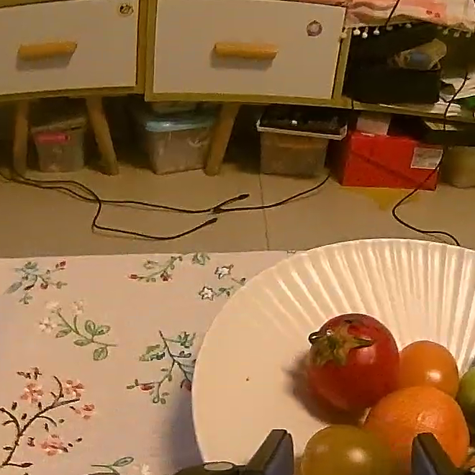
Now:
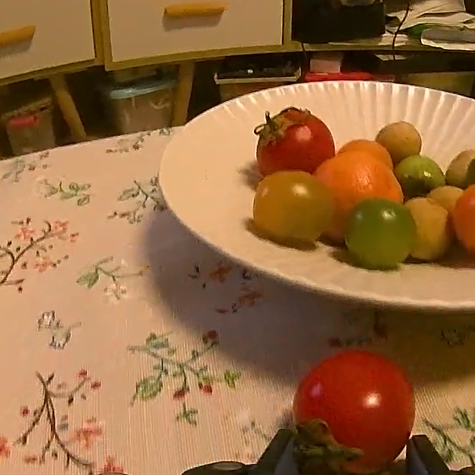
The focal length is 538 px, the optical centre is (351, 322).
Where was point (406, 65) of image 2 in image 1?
[456, 136]
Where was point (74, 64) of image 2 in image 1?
[113, 88]
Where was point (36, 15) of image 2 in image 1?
[79, 31]
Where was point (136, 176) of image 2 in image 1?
[163, 325]
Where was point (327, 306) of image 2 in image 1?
out of view
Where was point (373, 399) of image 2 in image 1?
out of view
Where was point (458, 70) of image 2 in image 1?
out of view
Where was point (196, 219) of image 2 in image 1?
out of view
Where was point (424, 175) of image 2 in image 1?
out of view
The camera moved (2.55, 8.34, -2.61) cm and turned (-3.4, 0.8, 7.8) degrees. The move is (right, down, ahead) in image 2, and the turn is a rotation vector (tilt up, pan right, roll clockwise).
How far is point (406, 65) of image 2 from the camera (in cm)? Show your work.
Same point in image 1: (456, 136)
Lens distortion: too large to triangulate
Depth ≈ 112.9 cm
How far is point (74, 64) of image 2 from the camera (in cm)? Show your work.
Same point in image 1: (113, 88)
Lens distortion: too large to triangulate
Depth ≈ 88.8 cm
